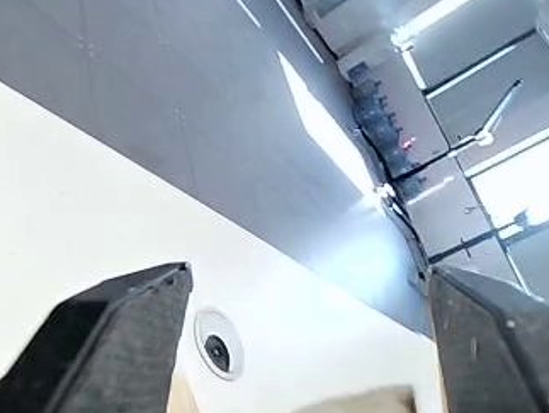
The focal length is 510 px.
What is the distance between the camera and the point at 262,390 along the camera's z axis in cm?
42.8

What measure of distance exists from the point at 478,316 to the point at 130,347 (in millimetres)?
51

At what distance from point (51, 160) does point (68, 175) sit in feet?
0.047

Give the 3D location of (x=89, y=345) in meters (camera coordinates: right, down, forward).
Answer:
(-0.024, 0.018, 0.068)

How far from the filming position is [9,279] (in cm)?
28.5

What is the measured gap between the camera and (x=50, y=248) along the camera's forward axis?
31.9 cm

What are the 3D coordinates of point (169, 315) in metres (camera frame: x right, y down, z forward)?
(-0.019, 0.020, 0.095)

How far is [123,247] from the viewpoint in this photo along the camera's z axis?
1.235 feet

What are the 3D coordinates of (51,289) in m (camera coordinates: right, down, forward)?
(-0.126, 0.048, 0.303)

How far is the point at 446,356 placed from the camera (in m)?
0.087

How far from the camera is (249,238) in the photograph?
1.827ft

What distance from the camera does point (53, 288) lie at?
0.305 m

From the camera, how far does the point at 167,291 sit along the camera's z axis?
0.094 metres

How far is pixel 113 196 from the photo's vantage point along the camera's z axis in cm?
40.5
